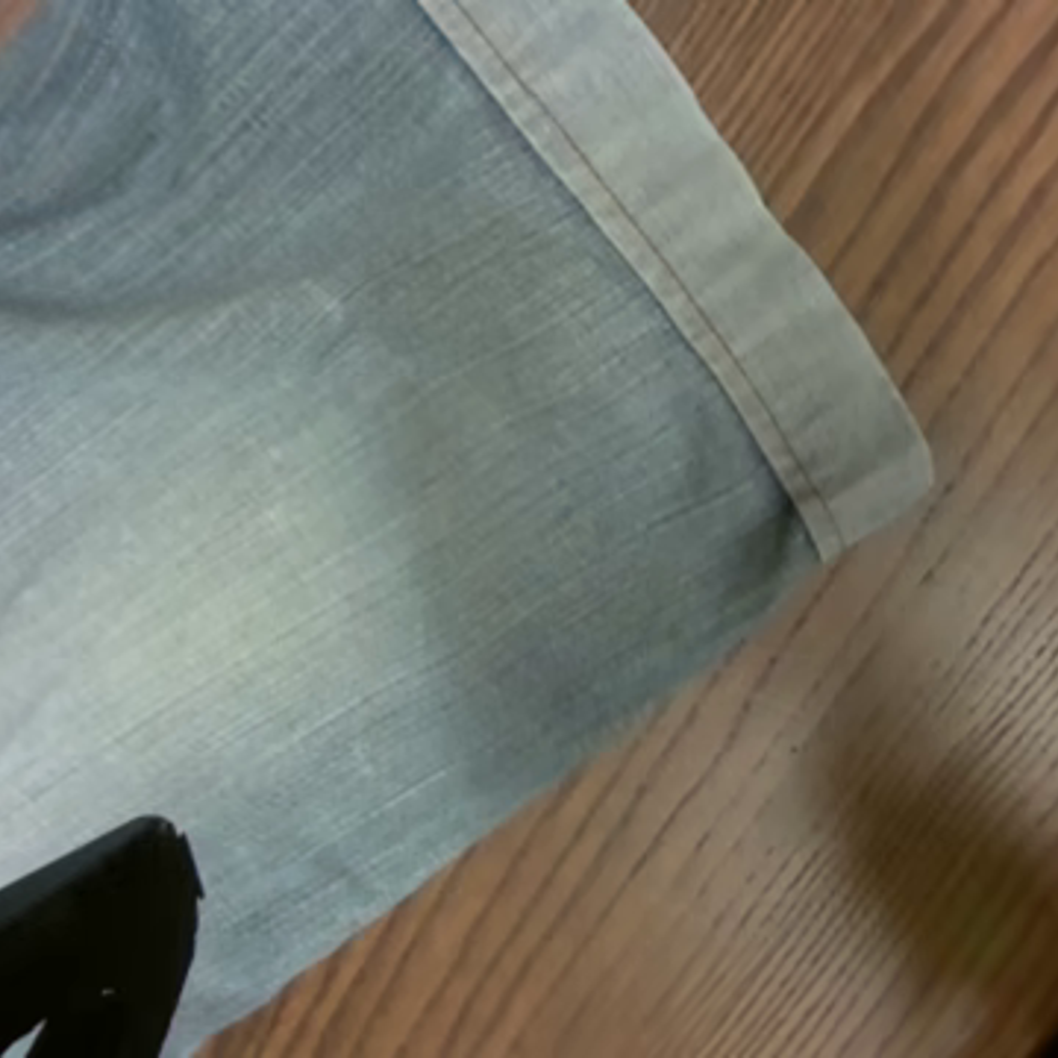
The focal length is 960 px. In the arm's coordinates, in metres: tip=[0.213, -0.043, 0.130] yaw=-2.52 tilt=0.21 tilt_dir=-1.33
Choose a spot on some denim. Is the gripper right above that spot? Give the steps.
Denim: at (304, 407)
Spot straight below the gripper: (593, 538)
Gap right in the picture: about -0.067 m
Gap up in the picture: about 0.032 m
Picture right, in the arm's axes = (cos(yaw), sin(yaw)) = (cos(-2.52), sin(-2.52)) = (-0.813, -0.582)
Picture up, in the arm's axes = (-sin(yaw), cos(yaw)) = (0.582, -0.813)
Move = gap right * picture right + gap up * picture up = -0.067 * (-0.813, -0.582) + 0.032 * (0.582, -0.813) = (0.073, 0.013) m
New position = tip + move = (0.213, -0.043) + (0.073, 0.013) = (0.286, -0.030) m
Length of the move = sqrt(0.073^2 + 0.013^2) = 0.074 m
Lined up (within 0.02 m)? 0.074 >= 0.02, so no
